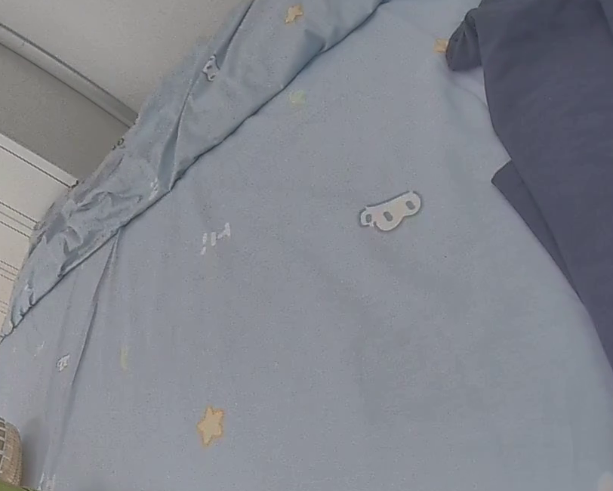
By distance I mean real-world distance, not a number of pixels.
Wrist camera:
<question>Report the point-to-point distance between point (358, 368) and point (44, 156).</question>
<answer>55.0 inches</answer>
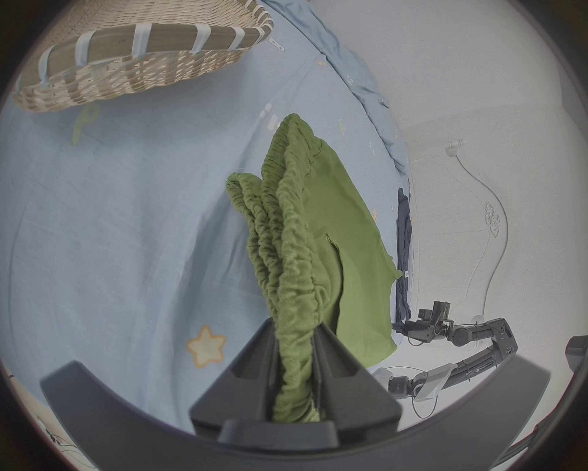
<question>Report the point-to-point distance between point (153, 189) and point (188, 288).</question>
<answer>3.1 inches</answer>
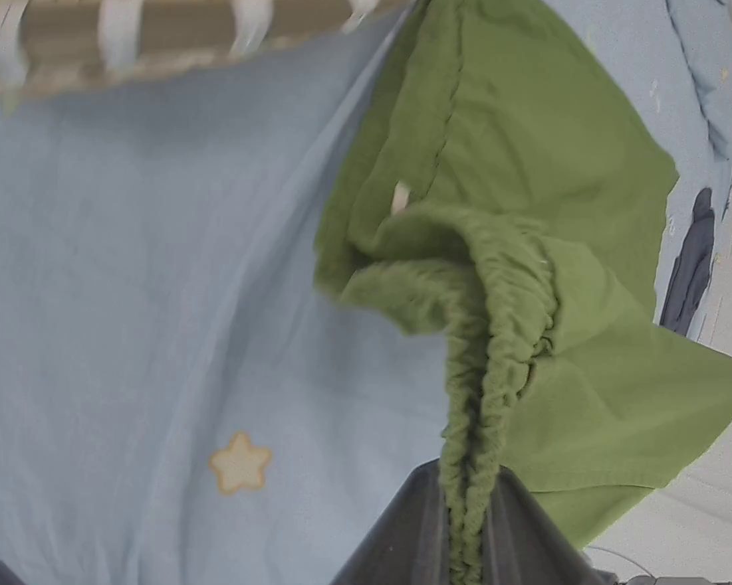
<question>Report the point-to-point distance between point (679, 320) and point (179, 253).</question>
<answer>31.2 inches</answer>
